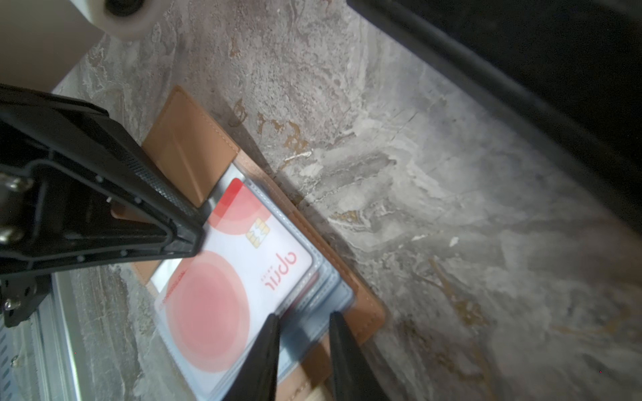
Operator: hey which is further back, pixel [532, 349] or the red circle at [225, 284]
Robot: Probably the red circle at [225, 284].
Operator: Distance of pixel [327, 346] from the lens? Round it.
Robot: That's 9 centimeters.
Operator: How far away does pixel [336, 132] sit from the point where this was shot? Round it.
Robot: 11 centimeters, roughly.
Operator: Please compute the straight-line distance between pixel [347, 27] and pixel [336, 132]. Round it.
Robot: Approximately 5 centimeters.
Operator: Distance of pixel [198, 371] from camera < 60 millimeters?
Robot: No.
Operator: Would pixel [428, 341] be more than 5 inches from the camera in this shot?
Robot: No.
